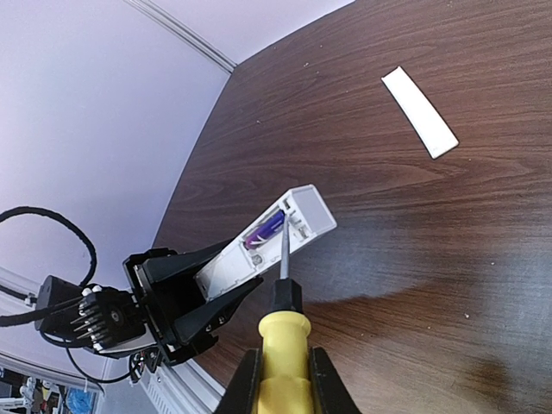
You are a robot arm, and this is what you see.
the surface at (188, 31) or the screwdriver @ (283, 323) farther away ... The surface at (188, 31)
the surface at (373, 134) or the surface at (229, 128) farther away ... The surface at (229, 128)
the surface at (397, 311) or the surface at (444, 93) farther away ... The surface at (444, 93)
